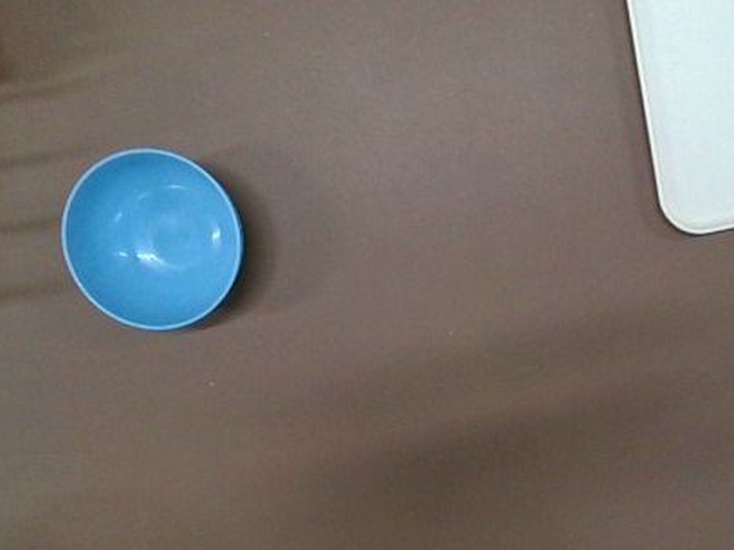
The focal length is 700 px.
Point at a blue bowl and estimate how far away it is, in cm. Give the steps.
Position in the image: (150, 228)
Endpoints: (86, 173), (217, 304)
Apparent span = sqrt((217 - 86)**2 + (304 - 173)**2) = 185 px
Actual span ~ 13.3 cm
Depth = focal length * actual span / apparent span = 700 * 13.3 / 185 = 50.3 cm
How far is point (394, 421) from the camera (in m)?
0.592
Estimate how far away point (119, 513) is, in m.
0.609
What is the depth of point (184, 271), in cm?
56.3
